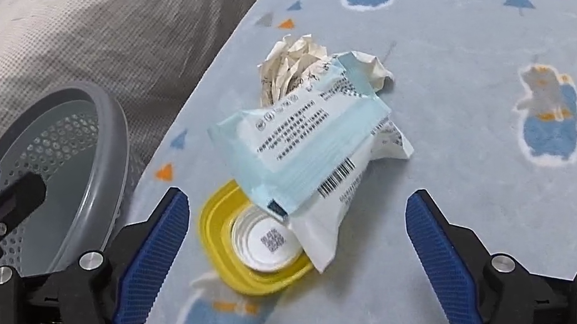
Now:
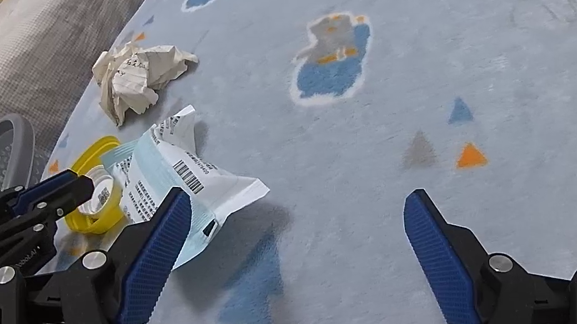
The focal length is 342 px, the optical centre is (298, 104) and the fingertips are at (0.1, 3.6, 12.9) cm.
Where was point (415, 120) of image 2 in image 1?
out of view
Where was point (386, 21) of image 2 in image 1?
out of view
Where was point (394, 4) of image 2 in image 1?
out of view
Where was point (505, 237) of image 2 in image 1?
out of view
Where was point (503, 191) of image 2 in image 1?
out of view
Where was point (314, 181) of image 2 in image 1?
[557, 244]
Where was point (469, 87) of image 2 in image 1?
out of view
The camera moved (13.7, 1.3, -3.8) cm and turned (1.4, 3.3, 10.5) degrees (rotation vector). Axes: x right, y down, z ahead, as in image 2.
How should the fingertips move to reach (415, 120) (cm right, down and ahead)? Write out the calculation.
Match in image 1: out of view, so can't triangulate
Depth by eye: about 18.2 cm
Right of the camera: about 6.5 cm
Down from the camera: about 0.9 cm
From the fingertips = (right, down, depth) - fingertips = (6.5, 0.9, 18.2) - (0.1, 3.6, 12.9) = (6.4, -2.7, 5.3) cm
Between the fingers? no
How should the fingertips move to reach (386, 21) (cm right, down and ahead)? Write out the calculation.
Match in image 1: out of view, so can't triangulate
Depth by eye: about 23.8 cm
Right of the camera: about 6.4 cm
Down from the camera: about -6.0 cm
From the fingertips = (right, down, depth) - fingertips = (6.4, -6.0, 23.8) - (0.1, 3.6, 12.9) = (6.3, -9.6, 10.9) cm
Between the fingers? no
